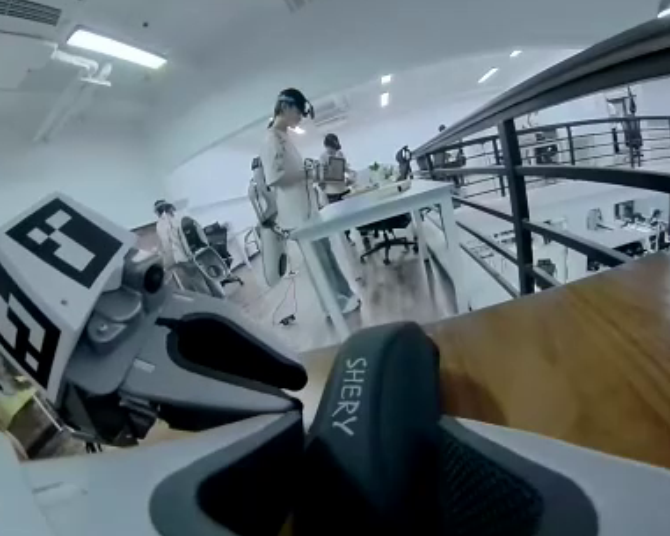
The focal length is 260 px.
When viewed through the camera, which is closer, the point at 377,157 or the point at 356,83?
the point at 356,83

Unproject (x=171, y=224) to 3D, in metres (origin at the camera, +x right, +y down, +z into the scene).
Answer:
(-1.912, -0.530, 2.933)

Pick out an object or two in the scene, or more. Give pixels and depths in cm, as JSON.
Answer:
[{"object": "case", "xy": [373, 427], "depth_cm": 9.4}]

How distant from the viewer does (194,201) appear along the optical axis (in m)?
4.740

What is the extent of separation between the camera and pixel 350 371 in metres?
0.129

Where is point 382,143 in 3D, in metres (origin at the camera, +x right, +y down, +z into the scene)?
(0.995, -2.775, 5.601)

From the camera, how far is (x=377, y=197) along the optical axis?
1.444 m

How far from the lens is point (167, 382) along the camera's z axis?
126 mm

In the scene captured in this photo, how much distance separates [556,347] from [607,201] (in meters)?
4.627

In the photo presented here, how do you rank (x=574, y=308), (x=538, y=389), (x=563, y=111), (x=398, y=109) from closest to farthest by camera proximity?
1. (x=538, y=389)
2. (x=574, y=308)
3. (x=563, y=111)
4. (x=398, y=109)

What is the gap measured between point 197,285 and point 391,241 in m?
2.481

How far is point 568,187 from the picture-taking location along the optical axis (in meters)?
2.830

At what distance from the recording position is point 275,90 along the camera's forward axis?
3.302 m

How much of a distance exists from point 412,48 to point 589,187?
9.919 ft

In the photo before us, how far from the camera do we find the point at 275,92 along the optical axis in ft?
10.865

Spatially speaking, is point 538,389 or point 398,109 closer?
point 538,389

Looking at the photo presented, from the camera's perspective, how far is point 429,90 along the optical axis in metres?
4.923

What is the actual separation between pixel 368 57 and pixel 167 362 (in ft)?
12.900
